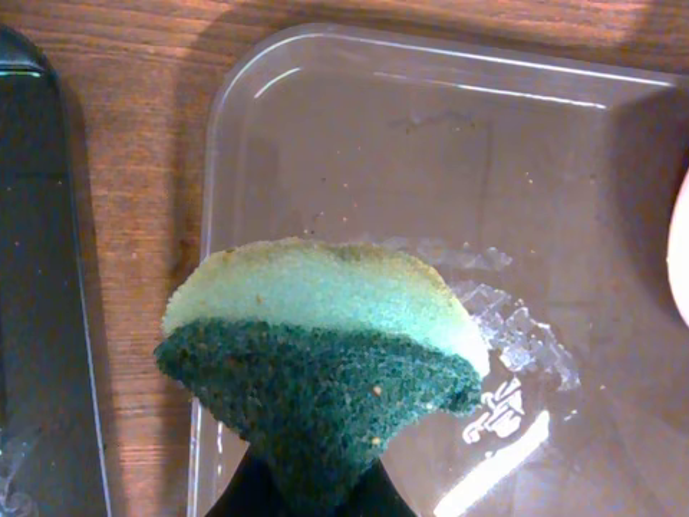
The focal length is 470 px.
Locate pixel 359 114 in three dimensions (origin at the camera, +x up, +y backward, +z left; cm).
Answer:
(6.4, -20.9, -0.6)

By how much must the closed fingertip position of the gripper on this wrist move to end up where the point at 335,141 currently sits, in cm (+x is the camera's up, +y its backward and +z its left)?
(8.6, -11.4, -0.3)

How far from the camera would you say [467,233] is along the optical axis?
0.758 ft

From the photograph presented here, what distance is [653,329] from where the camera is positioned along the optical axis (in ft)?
0.87

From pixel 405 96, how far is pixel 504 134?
0.170 feet

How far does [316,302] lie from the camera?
0.07 metres

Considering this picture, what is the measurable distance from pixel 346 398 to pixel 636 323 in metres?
0.25

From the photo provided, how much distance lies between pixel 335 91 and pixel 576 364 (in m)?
0.19

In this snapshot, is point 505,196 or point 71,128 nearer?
point 71,128

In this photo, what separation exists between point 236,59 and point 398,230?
0.343 feet

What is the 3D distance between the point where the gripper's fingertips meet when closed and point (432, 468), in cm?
18.6

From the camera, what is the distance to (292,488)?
0.206ft

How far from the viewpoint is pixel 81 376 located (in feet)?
0.67

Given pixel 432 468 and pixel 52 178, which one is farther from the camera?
pixel 432 468

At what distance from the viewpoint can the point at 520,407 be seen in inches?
10.12

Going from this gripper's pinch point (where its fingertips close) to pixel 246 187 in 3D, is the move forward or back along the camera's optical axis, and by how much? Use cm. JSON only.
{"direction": "forward", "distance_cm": 11.0}

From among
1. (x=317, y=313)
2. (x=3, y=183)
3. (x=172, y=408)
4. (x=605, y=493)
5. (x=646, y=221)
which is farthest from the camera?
(x=605, y=493)

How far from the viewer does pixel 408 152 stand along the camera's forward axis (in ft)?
0.71

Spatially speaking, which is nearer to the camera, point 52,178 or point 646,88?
point 52,178

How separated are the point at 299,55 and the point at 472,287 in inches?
5.40

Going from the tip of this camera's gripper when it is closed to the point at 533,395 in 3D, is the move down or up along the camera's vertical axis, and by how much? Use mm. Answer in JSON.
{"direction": "down", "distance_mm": 40}

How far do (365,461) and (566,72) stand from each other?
8.58 inches

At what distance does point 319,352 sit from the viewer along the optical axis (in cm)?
7.2

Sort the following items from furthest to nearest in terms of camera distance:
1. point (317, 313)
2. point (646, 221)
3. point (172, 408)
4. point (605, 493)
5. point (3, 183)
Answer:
point (605, 493)
point (646, 221)
point (172, 408)
point (3, 183)
point (317, 313)

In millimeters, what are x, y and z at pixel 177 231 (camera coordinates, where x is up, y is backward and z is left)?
(12, -203, 75)

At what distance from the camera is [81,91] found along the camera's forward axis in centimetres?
18.4

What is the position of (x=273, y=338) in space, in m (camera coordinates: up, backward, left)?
(-0.012, -0.073, 0.011)
